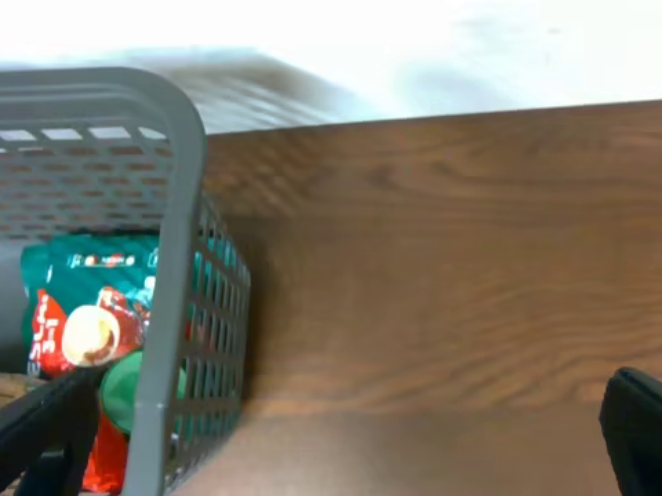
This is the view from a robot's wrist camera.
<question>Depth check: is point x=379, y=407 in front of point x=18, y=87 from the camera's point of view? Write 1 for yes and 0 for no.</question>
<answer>0</answer>
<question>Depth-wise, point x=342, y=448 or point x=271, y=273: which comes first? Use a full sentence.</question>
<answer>Looking at point x=342, y=448 and point x=271, y=273, what sits nearer the lens is point x=342, y=448.</answer>
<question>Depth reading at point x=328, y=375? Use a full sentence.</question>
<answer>The camera is separated from point x=328, y=375 by 48.8 cm.</answer>
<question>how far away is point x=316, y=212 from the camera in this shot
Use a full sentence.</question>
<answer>Measured from the camera, point x=316, y=212 is 54.9 cm away.</answer>
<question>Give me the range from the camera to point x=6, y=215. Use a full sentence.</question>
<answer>Point x=6, y=215 has a depth from the camera of 47.7 cm.</answer>
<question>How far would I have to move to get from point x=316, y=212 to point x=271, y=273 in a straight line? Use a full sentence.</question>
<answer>The actual distance between point x=316, y=212 and point x=271, y=273 is close to 9.2 cm.</answer>
